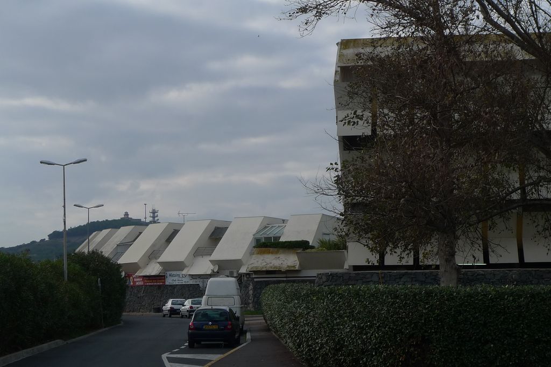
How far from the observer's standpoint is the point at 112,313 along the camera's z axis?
1502 inches

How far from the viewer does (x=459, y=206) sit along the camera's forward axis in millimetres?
13188

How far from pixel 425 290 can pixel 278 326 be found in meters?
8.64

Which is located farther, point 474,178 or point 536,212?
point 536,212

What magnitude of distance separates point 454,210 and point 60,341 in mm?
17823

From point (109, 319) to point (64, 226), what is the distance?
764 cm

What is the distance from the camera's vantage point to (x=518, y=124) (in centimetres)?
1253

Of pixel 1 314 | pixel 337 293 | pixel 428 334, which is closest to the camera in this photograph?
pixel 428 334

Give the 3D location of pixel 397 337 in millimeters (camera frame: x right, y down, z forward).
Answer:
(2019, 2539, 9789)

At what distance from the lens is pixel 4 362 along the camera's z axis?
17.6 meters

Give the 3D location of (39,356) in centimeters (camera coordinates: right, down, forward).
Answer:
(-771, 563, 1936)

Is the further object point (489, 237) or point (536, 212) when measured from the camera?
point (489, 237)

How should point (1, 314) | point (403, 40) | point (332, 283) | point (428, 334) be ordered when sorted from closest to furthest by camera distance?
point (428, 334)
point (403, 40)
point (1, 314)
point (332, 283)

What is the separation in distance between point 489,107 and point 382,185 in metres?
2.90

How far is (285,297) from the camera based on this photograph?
17469 mm

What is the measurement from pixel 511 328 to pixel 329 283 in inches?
654

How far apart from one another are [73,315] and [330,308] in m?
20.0

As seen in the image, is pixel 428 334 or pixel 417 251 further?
pixel 417 251

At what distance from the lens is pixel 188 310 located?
161 ft

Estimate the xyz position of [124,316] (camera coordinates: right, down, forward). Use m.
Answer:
(-15.01, 13.17, 59.03)

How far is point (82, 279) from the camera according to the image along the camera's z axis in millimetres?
33719

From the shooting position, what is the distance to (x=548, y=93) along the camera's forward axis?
13.7 metres

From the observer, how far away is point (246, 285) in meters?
49.1
